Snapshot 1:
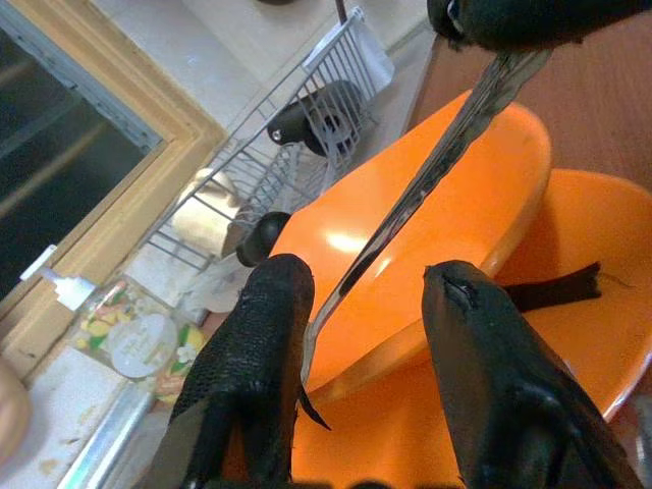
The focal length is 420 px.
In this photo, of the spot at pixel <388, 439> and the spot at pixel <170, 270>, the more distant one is the spot at pixel <170, 270>.
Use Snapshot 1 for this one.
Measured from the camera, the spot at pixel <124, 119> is 0.657 m away.
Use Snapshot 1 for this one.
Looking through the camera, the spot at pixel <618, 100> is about 0.241 m away.
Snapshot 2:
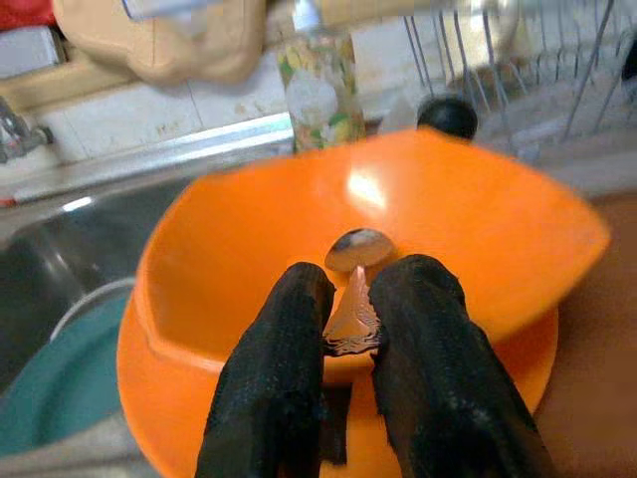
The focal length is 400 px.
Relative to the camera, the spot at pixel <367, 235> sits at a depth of 0.231 m.
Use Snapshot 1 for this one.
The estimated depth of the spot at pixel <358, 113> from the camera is 0.520 m.
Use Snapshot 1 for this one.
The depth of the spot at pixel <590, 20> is 0.054 m.
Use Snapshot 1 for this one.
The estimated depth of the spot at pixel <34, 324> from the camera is 0.447 m.
